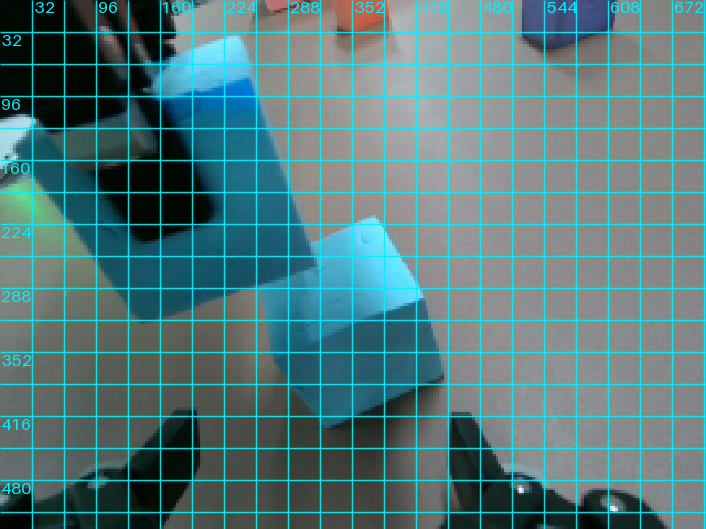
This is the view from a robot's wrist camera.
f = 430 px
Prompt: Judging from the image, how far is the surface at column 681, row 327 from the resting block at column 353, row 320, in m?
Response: 0.150 m

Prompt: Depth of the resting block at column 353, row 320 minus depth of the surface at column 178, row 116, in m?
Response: 0.059 m

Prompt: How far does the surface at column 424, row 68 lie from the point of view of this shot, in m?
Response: 0.449 m

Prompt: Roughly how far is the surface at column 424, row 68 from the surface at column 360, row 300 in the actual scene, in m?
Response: 0.361 m

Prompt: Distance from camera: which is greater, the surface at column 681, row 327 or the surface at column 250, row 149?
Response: The surface at column 681, row 327

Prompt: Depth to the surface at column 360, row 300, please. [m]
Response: 0.173 m

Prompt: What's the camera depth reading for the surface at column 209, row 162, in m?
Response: 0.117 m

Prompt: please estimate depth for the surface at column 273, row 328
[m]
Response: 0.175 m

